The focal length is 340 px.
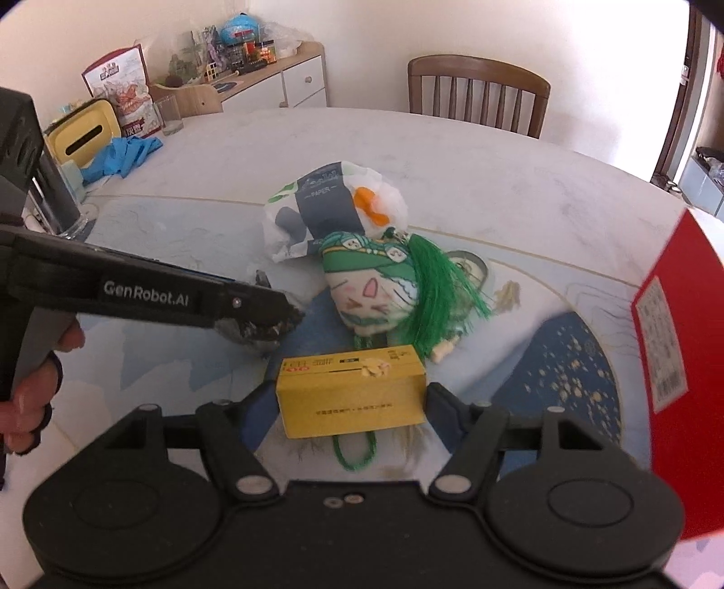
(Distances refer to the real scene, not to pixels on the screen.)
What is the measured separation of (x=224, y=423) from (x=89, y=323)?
0.939ft

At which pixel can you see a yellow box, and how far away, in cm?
(351, 388), 13.0 cm

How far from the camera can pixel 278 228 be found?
0.887 ft

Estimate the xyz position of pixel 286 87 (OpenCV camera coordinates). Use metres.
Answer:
(-0.207, -0.665, 0.837)

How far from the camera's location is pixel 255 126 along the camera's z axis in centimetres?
50.7

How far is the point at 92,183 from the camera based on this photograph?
473mm

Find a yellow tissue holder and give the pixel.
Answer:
(84, 136)

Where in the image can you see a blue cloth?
[122,154]

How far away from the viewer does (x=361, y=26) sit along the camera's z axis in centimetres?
85.4

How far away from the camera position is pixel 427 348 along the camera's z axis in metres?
0.205

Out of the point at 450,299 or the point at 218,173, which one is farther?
the point at 218,173

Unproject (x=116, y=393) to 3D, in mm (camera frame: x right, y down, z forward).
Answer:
(-186, 65, 207)

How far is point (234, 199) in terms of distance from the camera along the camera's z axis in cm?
35.4

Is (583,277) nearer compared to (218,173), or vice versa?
(583,277)

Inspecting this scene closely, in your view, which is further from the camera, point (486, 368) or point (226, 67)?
point (226, 67)

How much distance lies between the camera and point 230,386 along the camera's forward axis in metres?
0.210

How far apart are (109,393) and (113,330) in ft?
0.216

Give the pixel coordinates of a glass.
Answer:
(170, 116)

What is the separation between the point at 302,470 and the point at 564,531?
160 millimetres

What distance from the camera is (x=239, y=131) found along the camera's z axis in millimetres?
502

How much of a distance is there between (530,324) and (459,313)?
0.065 meters
